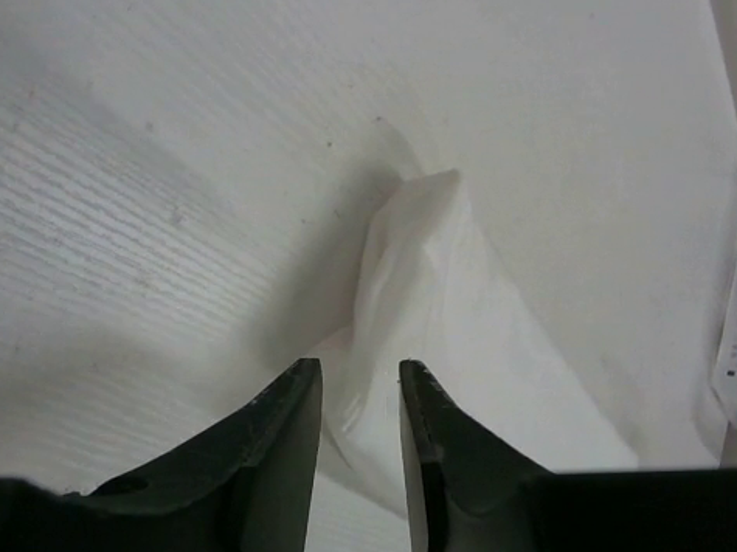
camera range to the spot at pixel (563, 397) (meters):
0.38
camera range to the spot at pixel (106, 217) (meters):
0.16
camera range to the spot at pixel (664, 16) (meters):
0.47
